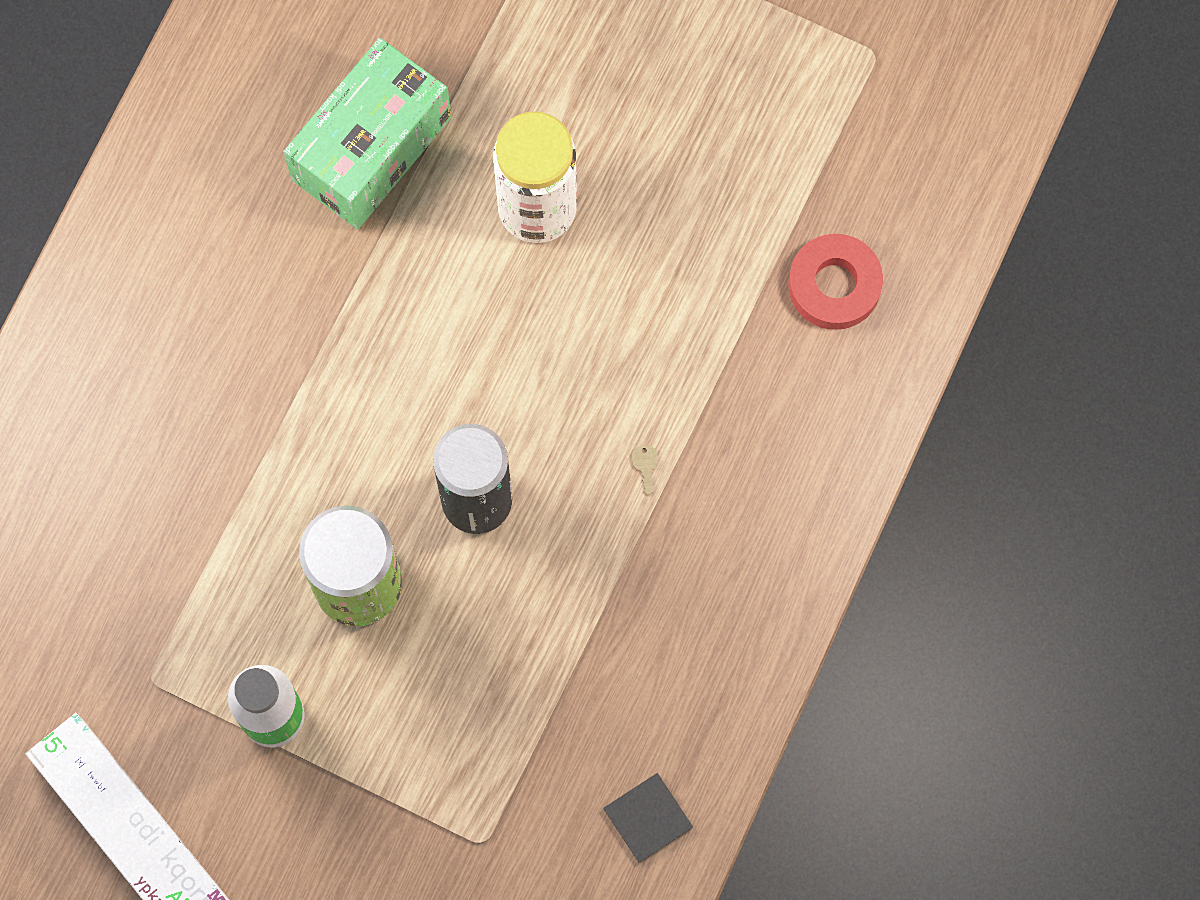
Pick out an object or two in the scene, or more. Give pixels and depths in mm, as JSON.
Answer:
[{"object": "can", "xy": [473, 478], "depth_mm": 2200}]

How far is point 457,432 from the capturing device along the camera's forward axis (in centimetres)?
220.7

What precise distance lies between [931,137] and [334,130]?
461 mm

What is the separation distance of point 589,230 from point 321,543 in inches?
13.87

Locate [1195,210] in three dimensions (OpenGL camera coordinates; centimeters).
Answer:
(59.9, 24.1, -313.0)

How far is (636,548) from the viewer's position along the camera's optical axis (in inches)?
91.64

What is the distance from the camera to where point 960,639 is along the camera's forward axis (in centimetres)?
302.5

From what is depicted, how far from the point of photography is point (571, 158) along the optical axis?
2.26 m

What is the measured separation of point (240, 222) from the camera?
238.8 centimetres

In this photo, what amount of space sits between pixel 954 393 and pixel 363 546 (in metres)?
1.03

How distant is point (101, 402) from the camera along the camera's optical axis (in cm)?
235.3

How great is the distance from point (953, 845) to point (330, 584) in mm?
987

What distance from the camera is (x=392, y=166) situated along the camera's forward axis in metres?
2.35

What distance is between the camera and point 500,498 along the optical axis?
88.51 inches

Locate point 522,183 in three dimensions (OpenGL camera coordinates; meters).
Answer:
(-0.056, 0.192, -2.249)

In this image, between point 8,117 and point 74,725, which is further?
point 8,117

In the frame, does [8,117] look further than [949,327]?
Yes
